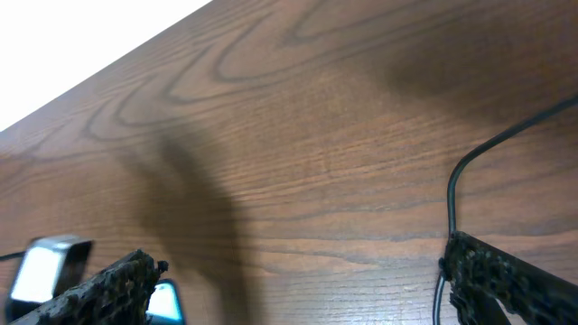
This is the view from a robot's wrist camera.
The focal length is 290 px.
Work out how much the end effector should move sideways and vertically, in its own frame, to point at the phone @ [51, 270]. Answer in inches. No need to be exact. Left: 7 inches, down: 4 inches.
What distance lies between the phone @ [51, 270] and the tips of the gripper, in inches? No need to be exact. 8 inches.
